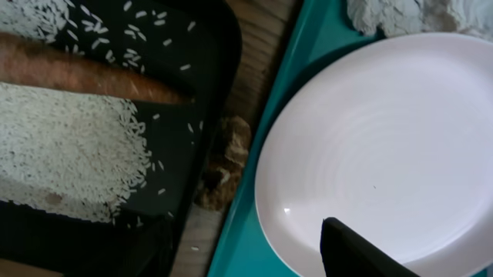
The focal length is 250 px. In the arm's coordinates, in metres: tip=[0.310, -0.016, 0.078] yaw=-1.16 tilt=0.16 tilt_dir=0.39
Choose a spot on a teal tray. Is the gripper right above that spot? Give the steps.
Teal tray: pixel (324, 38)
Where the gripper would land: (246, 167)
Error right in the picture ≈ 0.046 m
Error up in the picture ≈ 0.075 m
Picture right, in the arm's axes = (cos(yaw), sin(yaw)) = (cos(-1.16), sin(-1.16)) = (0.399, -0.917)
Picture up, in the arm's axes = (-sin(yaw), cos(yaw)) = (0.917, 0.399)
Move = error right · picture right + error up · picture up = 0.046 · (0.399, -0.917) + 0.075 · (0.917, 0.399) = (0.087, -0.012) m
New position = tip + move = (0.310, -0.016) + (0.087, -0.012) = (0.397, -0.028) m
Length of the move = √(0.087² + (-0.012)²) = 0.088 m
Lined up (within 0.02 m)? 0.088 ≥ 0.02, so no
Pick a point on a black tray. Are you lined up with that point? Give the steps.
Black tray: pixel (55, 242)
Where the gripper would land: (246, 167)
Error right in the picture ≈ -0.151 m
Error up in the picture ≈ -0.079 m
Picture right, in the arm's axes = (cos(yaw), sin(yaw)) = (cos(-1.16), sin(-1.16)) = (0.399, -0.917)
Picture up, in the arm's axes = (-sin(yaw), cos(yaw)) = (0.917, 0.399)
Move = error right · picture right + error up · picture up = -0.151 · (0.399, -0.917) + (-0.079) · (0.917, 0.399) = (-0.133, 0.107) m
New position = tip + move = (0.310, -0.016) + (-0.133, 0.107) = (0.177, 0.091) m
Length of the move = √((-0.133)² + 0.107²) = 0.171 m
Lined up (within 0.02 m)? 0.171 ≥ 0.02, so no
